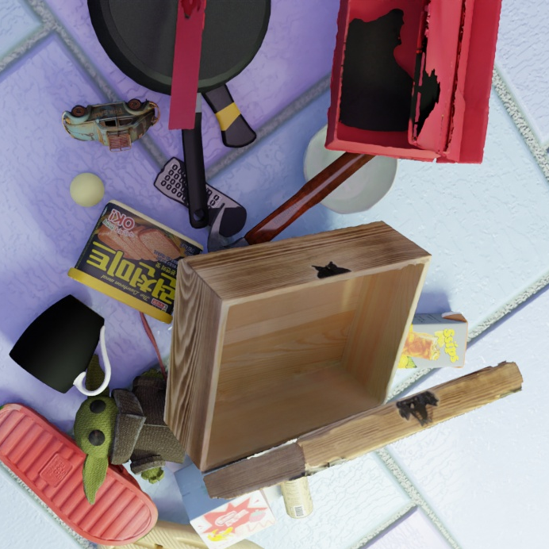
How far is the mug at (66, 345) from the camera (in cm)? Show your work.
Edges: (27, 326), (108, 385)
Real span ~ 12.0 cm
Span in pixels = sqrt((108 - 27)**2 + (385 - 326)**2) = 100 px
Focal length ~ 730 px
Distance = focal length * real span / span in pixels = 730 * 12.0 / 100 = 87.6 cm
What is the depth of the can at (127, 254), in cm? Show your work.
Edges: (69, 269), (171, 320)
Real span ~ 13.5 cm
Span in pixels = sqrt((171 - 69)**2 + (320 - 269)**2) = 114 px
Distance = focal length * real span / span in pixels = 730 * 13.5 / 114 = 86.4 cm
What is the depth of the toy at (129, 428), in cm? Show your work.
Edges: (83, 484), (184, 450)
Real span ~ 13.1 cm
Span in pixels = sqrt((184 - 83)**2 + (484 - 450)**2) = 107 px
Distance = focal length * real span / span in pixels = 730 * 13.1 / 107 = 89.4 cm
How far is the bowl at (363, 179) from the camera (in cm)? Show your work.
Edges: (305, 150), (389, 190)
Real span ~ 11.3 cm
Span in pixels = sqrt((389 - 305)**2 + (190 - 150)**2) = 93 px
Distance = focal length * real span / span in pixels = 730 * 11.3 / 93 = 88.7 cm
